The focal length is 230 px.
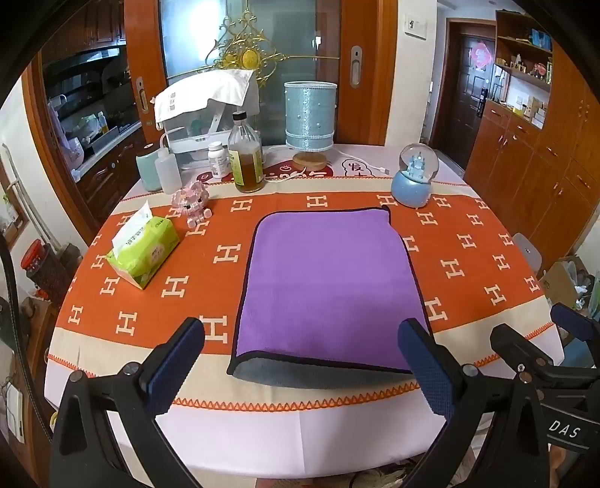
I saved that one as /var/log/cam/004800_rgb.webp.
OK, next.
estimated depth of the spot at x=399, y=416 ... 8.9 inches
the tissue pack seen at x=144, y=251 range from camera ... 13.6 inches
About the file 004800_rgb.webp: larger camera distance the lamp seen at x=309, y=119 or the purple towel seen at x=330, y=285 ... The lamp
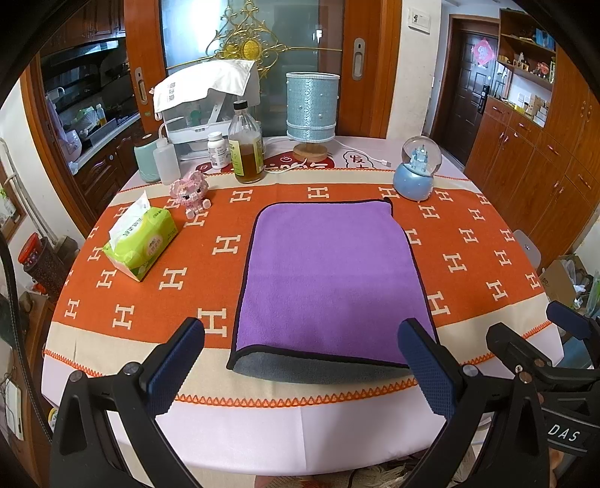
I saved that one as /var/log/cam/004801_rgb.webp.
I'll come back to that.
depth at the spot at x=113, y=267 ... 14.5 inches
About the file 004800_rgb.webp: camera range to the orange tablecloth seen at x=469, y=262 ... 15.4 inches
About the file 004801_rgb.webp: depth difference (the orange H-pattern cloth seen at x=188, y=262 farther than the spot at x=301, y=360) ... 5.0 inches
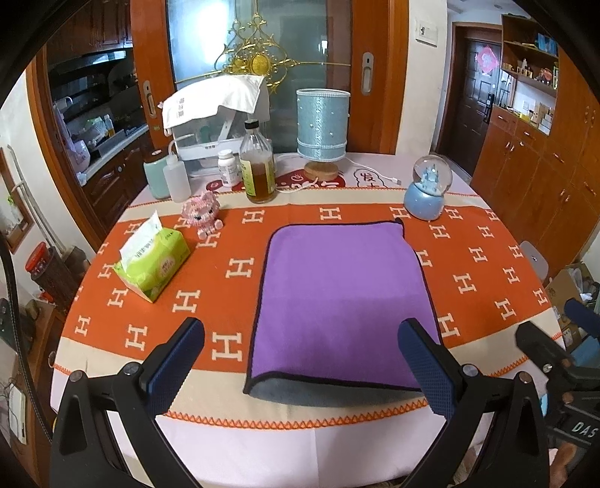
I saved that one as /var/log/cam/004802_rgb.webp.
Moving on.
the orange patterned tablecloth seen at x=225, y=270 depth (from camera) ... 16.0 inches
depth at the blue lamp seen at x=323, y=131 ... 20.0 inches
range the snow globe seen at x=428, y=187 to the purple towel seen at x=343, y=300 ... 13.2 inches
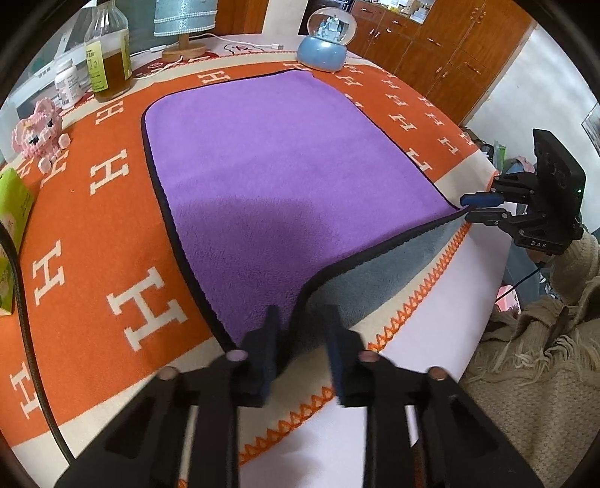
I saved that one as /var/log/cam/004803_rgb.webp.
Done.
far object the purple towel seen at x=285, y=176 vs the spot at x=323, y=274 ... The purple towel seen at x=285, y=176
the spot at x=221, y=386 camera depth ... 2.5 inches
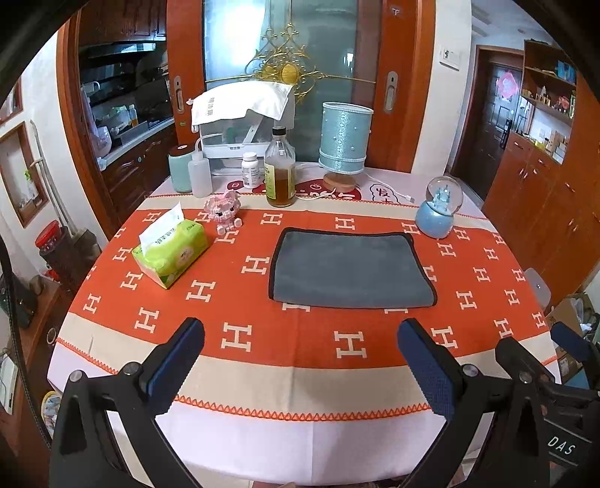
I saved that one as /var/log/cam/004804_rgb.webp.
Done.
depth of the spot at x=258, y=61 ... 22.7 inches
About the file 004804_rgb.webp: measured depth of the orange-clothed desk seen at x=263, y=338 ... 13.1 inches
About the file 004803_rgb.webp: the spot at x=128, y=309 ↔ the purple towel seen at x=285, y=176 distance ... 6.5 inches
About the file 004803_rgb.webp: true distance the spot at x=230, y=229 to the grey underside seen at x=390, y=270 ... 4.8 inches
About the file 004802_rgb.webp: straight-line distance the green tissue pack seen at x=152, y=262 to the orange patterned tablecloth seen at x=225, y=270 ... 5.4 inches
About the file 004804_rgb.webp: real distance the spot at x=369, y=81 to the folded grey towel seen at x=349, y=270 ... 26.6 inches
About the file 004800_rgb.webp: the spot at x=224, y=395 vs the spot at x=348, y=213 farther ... The spot at x=348, y=213
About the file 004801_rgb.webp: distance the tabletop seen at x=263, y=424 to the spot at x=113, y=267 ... 16.3 inches
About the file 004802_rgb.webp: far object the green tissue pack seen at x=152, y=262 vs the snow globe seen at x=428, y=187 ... The snow globe
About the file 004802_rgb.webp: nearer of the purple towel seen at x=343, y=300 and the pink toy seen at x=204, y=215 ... The purple towel
